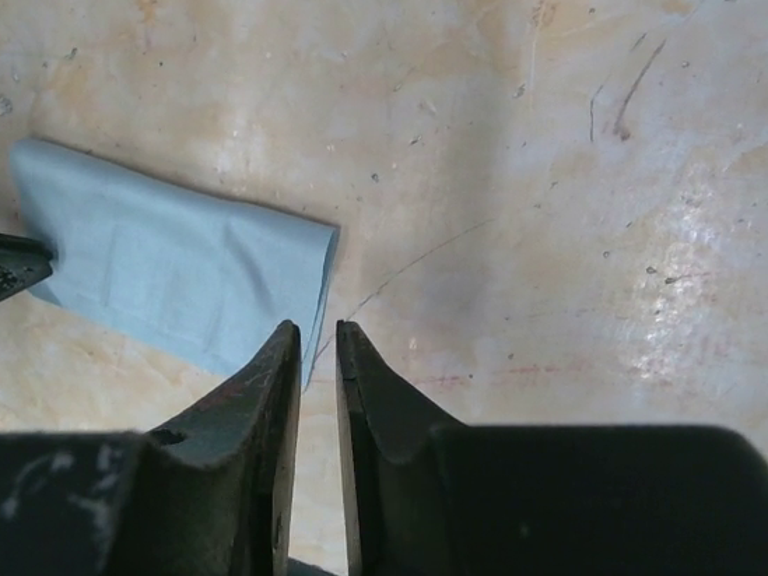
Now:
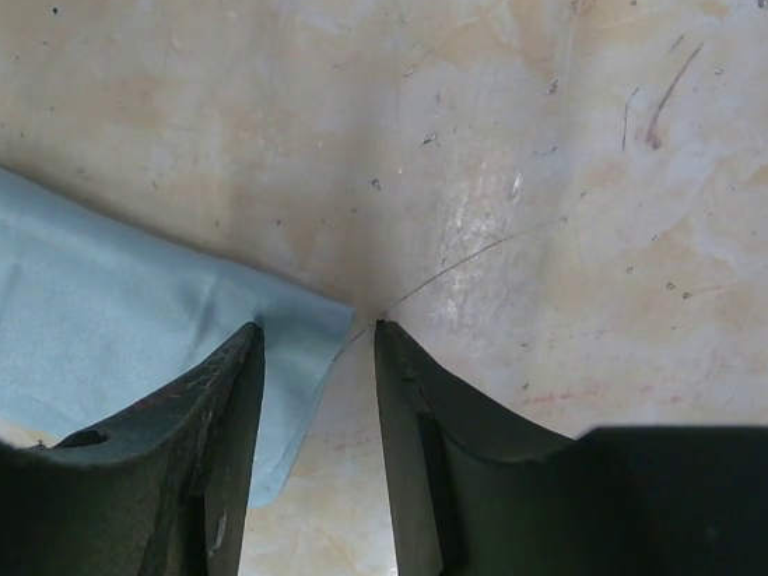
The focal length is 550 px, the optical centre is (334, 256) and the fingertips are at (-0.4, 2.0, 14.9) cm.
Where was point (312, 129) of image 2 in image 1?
[326, 136]
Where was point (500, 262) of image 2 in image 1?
[481, 243]
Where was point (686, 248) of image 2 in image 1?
[664, 233]
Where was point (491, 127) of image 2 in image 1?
[467, 128]
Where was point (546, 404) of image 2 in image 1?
[531, 375]
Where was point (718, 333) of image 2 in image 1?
[708, 320]
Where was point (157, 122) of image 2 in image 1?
[222, 135]
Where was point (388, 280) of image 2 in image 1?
[388, 255]
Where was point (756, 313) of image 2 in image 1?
[751, 302]
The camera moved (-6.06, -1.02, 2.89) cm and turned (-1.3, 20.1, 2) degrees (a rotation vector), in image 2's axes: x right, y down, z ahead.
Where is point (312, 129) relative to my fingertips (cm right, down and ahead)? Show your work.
Match in image 1: (326, 136)
Lens distortion: small
With the camera's turn undone = (326, 136) rotated by (1.3, -20.1, -2) degrees = (118, 118)
Shift in x = 118 − 312 = -194 px
Pixels from centre = 118 − 334 = -216 px
Depth = (focal length × move right − pixels from centre × move ahead) ÷ shift = (550 × (-6.06) − (-216) × 2.89) ÷ (-194) = (-3333 − (-624.24)) ÷ (-194) = -2708.76 ÷ (-194) = 14.0 cm
Right of the camera = (x − centre x) × depth ÷ focal length = (312 − 334) × 14.0 ÷ 550 = -0.6 cm
Down from the camera = (y − centre y) × depth ÷ focal length = (129 − 256) × 14.0 ÷ 550 = -3.2 cm
From the fingertips = (right, down, depth) − fingertips = (-0.6, -3.2, 14.0) − (-0.4, 2.0, 14.9) = (-0.2, -5.2, -0.9) cm
Between the fingers? no
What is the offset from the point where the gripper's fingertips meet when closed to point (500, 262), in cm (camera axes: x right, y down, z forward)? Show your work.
Match in image 1: (481, 243)
Lens distortion: small
With the camera's turn undone = (481, 243) rotated by (1.3, -20.1, -2) degrees = (284, 229)
Shift in x = 284 − 500 = -216 px
Pixels from centre = 284 − 334 = -50 px
Depth = (focal length × move right − pixels from centre × move ahead) ÷ shift = (550 × (-6.06) − (-50) × 2.89) ÷ (-216) = (-3333 − (-144.5)) ÷ (-216) = -3188.5 ÷ (-216) = 14.8 cm
Right of the camera = (x − centre x) × depth ÷ focal length = (500 − 334) × 14.8 ÷ 550 = 4.5 cm
Down from the camera = (y − centre y) × depth ÷ focal length = (262 − 256) × 14.8 ÷ 550 = 0.2 cm
From the fingertips = (right, down, depth) − fingertips = (4.5, 0.2, 14.8) − (-0.4, 2.0, 14.9) = (4.9, -1.8, -0.1) cm
Between the fingers? maybe
